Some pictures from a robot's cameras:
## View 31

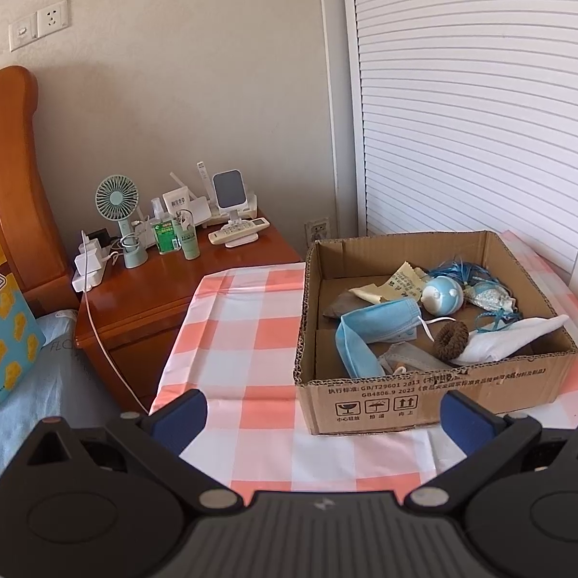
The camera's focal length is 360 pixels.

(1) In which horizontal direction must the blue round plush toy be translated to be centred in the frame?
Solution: Left
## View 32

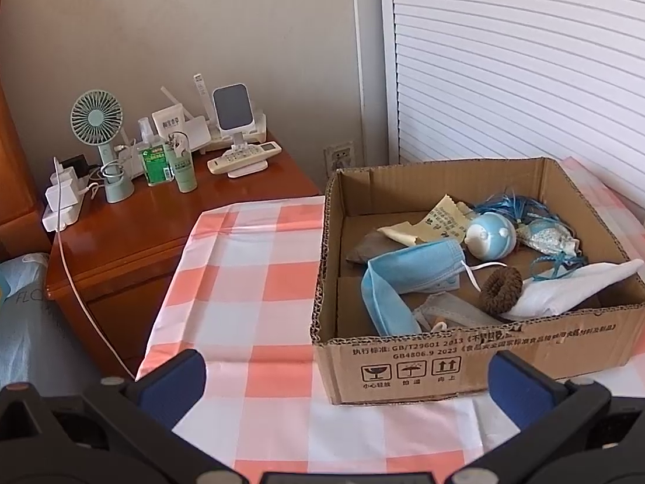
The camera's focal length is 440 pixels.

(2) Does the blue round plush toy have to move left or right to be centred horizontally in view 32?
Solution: Left
